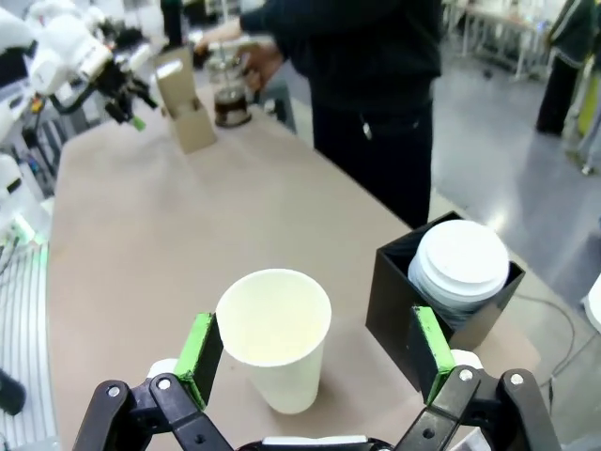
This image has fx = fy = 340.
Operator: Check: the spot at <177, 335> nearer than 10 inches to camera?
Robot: No
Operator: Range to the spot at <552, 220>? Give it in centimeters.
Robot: Looks like 177.2 centimeters.
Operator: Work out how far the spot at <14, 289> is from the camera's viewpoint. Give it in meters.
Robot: That's 0.675 meters.
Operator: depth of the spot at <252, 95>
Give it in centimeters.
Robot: Maybe 84.6 centimeters.
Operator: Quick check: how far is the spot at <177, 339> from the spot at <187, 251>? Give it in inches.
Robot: The distance is about 6.4 inches.
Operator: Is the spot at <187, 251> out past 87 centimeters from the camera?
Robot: No
